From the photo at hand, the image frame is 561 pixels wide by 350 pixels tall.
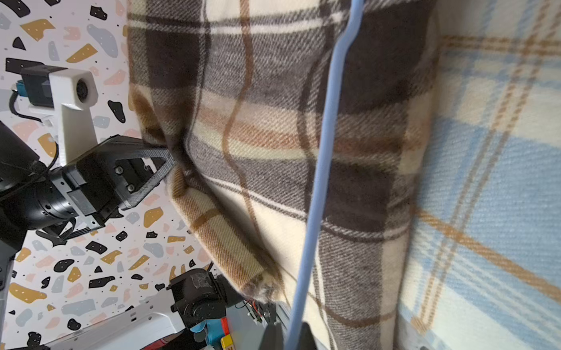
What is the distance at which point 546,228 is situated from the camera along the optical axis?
0.116 meters

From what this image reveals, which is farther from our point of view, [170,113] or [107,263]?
[107,263]

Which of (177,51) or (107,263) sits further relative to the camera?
(107,263)

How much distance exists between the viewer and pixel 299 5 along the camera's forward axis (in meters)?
0.124

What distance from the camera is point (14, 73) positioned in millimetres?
534

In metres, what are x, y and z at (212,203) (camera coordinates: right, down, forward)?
(-0.070, 0.028, 0.281)

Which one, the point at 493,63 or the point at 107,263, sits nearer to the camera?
the point at 493,63

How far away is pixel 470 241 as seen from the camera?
14.6 cm

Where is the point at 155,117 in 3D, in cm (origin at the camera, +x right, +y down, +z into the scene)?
(-12.4, -5.3, 27.3)

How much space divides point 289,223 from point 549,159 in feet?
0.436

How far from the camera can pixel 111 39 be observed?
0.585 m

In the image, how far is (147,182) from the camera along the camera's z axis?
29.6cm

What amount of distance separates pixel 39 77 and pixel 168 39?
0.399 feet

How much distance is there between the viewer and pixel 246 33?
16.7 cm

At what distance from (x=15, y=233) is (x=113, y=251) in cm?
47.6

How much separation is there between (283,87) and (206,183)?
16.6 centimetres

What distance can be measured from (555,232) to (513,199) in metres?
0.019

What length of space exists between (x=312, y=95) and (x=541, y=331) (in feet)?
0.505

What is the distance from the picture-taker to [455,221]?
15.1cm

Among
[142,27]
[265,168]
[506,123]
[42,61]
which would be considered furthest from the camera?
[42,61]

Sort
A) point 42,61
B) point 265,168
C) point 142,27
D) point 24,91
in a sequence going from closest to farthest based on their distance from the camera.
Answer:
point 265,168 → point 142,27 → point 24,91 → point 42,61

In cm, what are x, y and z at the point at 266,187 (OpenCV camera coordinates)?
(-1.0, 0.8, 18.5)

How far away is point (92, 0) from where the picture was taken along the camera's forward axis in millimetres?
552
